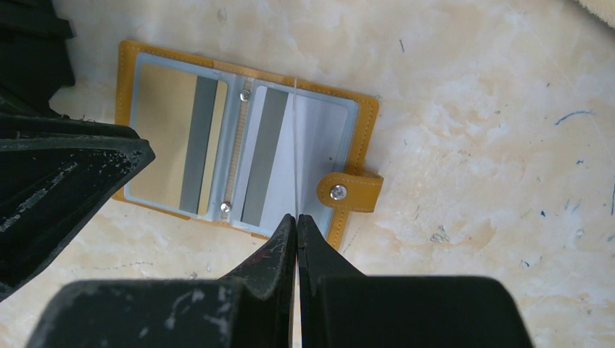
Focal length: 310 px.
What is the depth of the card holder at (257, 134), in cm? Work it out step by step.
Physical size ≈ 17.3 cm
Edges: (115, 120), (382, 181)
Apparent size = sqrt((382 - 115)^2 + (181 - 120)^2) = 274 px
Distance from the camera = focal length * physical size / apparent size = 310 * 17.3 / 274 = 19.6 cm
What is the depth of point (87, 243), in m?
0.230
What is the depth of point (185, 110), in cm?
19.1
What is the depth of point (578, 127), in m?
0.176
